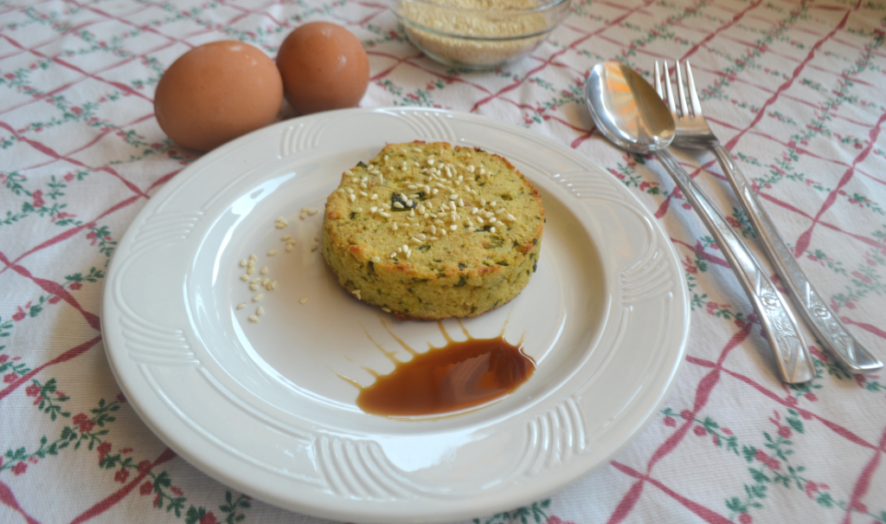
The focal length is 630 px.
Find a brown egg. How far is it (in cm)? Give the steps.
Location: (217, 94)
Edge pixels: (157, 117), (279, 72)
Size in pixels = √((279 - 157)² + (117 - 72)²) = 130 px
True size ≈ 5.7 cm
Distance = focal length · true size / size in pixels = 630 · 5.7 / 130 = 27.6 cm
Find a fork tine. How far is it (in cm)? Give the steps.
Location: (681, 92)
Edge pixels: (677, 61), (685, 116)
Size in pixels = √((685 - 677)² + (116 - 61)²) = 56 px
True size ≈ 2.9 cm
Distance = focal length · true size / size in pixels = 630 · 2.9 / 56 = 32.6 cm
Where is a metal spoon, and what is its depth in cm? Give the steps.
Location: (655, 137)
Edge pixels: (599, 65), (814, 376)
Size in pixels = √((814 - 599)² + (376 - 65)²) = 378 px
True size ≈ 18.7 cm
Distance = focal length · true size / size in pixels = 630 · 18.7 / 378 = 31.2 cm
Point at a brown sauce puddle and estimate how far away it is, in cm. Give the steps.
Location: (446, 376)
Edge pixels: (358, 396), (529, 359)
Size in pixels = √((529 - 358)² + (396 - 359)²) = 175 px
True size ≈ 6.1 cm
Distance = focal length · true size / size in pixels = 630 · 6.1 / 175 = 22.0 cm
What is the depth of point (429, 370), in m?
0.222
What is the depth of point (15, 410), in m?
0.200
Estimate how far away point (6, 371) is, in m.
0.210
